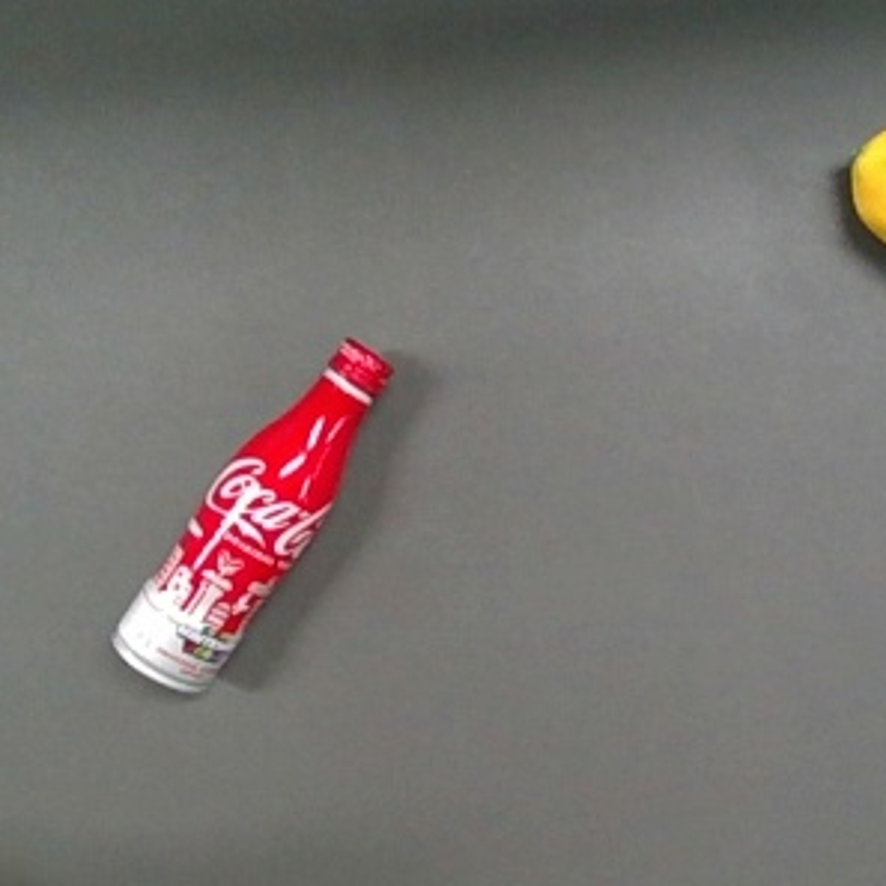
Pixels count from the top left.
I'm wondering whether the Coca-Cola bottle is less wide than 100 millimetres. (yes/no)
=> yes
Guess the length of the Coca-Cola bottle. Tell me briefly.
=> Best guess, 193 millimetres.
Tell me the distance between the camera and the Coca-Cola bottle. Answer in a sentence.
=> It's about 550 millimetres away.
